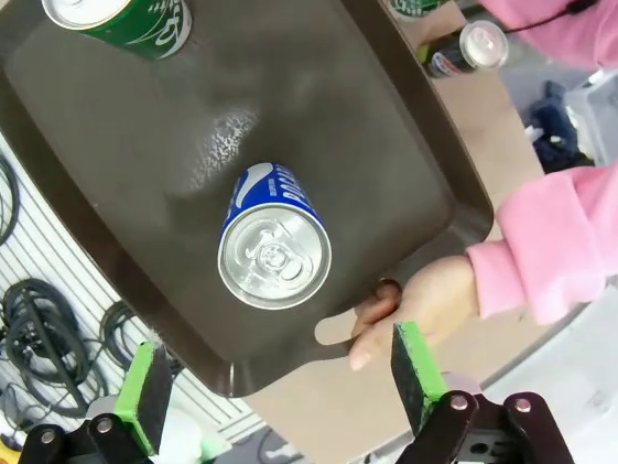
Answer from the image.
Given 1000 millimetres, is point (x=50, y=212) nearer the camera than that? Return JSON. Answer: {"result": true}
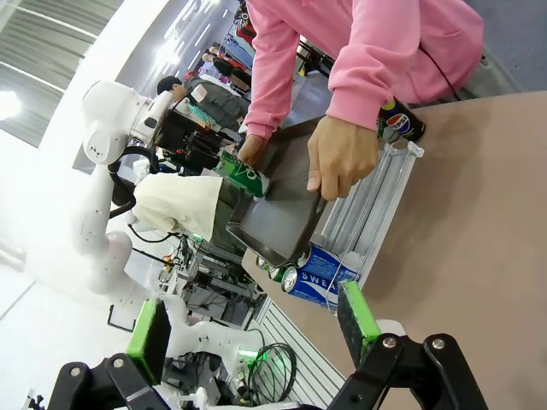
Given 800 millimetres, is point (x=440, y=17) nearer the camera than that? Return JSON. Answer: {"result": true}
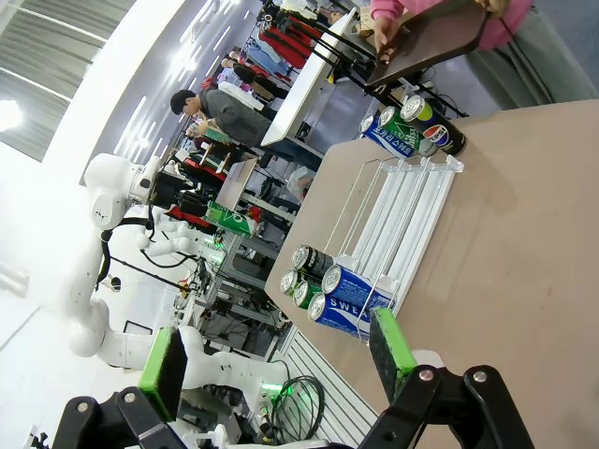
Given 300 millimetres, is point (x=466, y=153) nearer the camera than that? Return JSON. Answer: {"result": false}
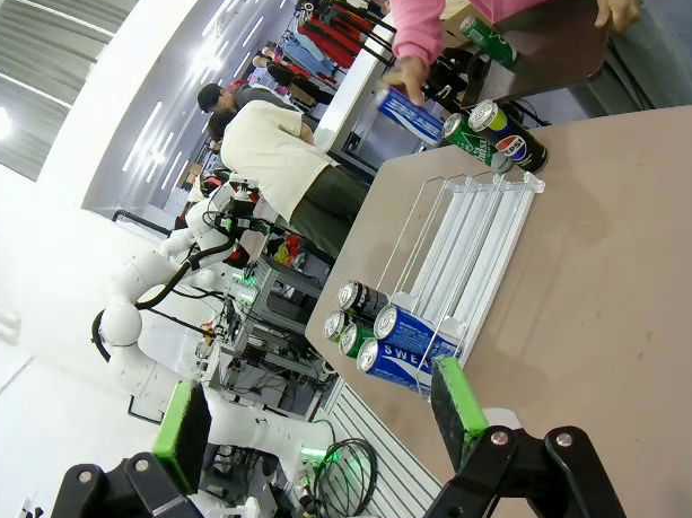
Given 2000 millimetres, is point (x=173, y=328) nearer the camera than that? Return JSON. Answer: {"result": false}
